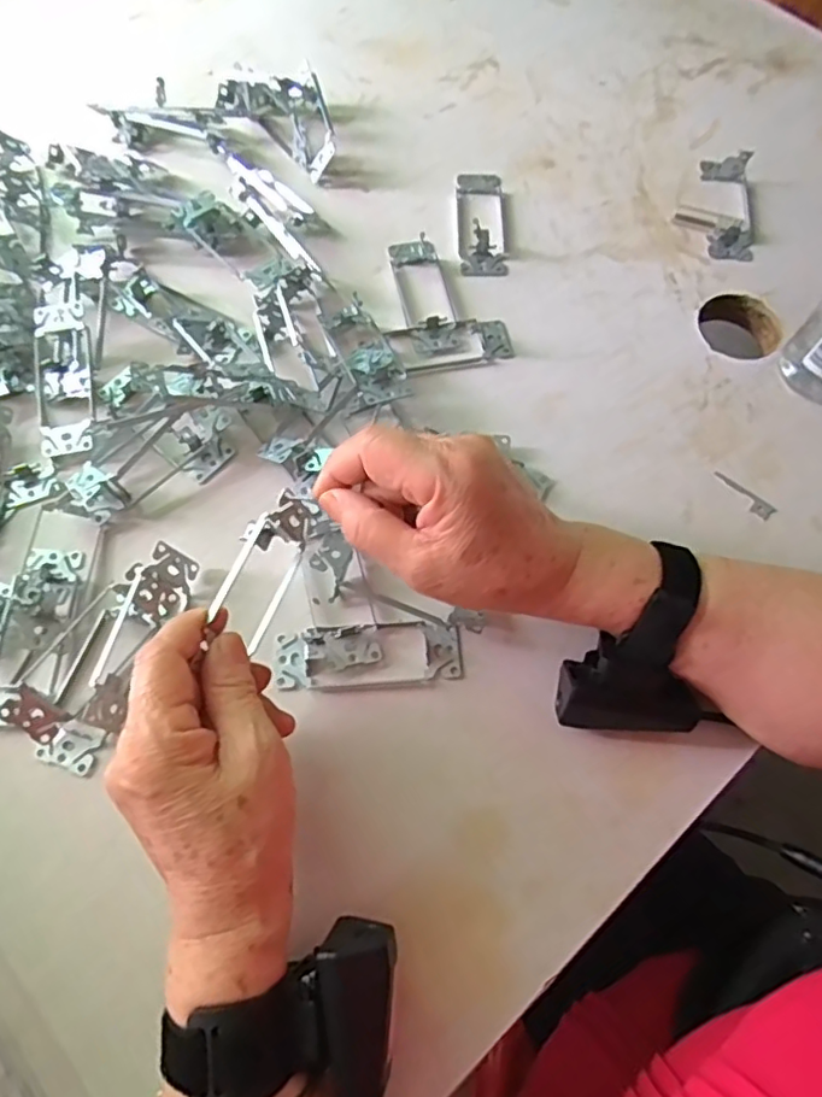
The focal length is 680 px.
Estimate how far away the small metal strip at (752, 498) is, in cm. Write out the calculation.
Endpoints: (713, 473), (775, 514)
Physical span ~ 4.8 cm
Apparent span = sqrt((775 - 713)**2 + (514 - 473)**2) = 74 px
Depth = focal length * physical span / apparent span = 680 * 4.8 / 74 = 44.1 cm
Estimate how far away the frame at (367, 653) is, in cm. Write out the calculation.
Endpoints: (273, 661), (461, 651)
Physical span ~ 10.8 cm
Apparent span = sqrt((461 - 273)**2 + (661 - 651)**2) = 188 px
Depth = focal length * physical span / apparent span = 680 * 10.8 / 188 = 39.1 cm
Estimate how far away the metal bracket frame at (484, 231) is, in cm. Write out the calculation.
Endpoints: (478, 173), (483, 277)
Physical span ~ 8.0 cm
Apparent span = sqrt((483 - 478)**2 + (277 - 173)**2) = 104 px
Depth = focal length * physical span / apparent span = 680 * 8.0 / 104 = 52.3 cm
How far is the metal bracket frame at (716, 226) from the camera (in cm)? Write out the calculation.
Endpoints: (741, 151), (740, 261)
Physical span ~ 8.7 cm
Apparent span = sqrt((741 - 740)**2 + (261 - 151)**2) = 110 px
Depth = focal length * physical span / apparent span = 680 * 8.7 / 110 = 53.8 cm
